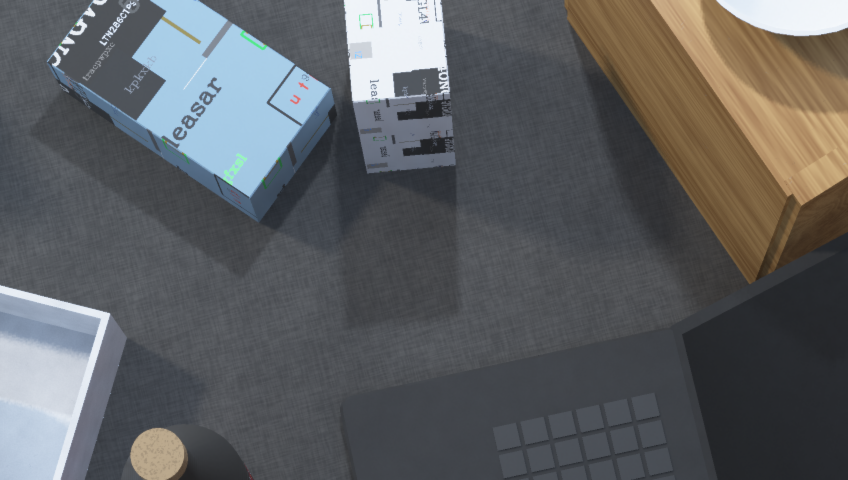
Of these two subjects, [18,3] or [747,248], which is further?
[18,3]

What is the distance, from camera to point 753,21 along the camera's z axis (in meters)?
1.501

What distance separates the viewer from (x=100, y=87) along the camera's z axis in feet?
5.680

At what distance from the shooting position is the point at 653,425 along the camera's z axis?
5.619 feet

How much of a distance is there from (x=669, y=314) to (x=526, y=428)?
127 mm

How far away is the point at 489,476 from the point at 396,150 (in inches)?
8.96

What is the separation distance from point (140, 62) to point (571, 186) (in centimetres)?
30.7

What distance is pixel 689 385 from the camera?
5.631ft

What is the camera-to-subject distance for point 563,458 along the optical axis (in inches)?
67.30

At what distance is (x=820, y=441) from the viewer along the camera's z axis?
5.255ft

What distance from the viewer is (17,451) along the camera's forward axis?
1734mm

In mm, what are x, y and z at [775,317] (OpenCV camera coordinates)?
(224, 49, 1633)

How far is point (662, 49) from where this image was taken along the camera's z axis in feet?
5.232

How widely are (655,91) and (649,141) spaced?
4.02 inches

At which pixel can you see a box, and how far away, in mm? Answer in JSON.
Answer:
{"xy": [197, 94], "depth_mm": 1728}

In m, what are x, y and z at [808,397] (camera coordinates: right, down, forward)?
(0.241, 0.099, 1.609)
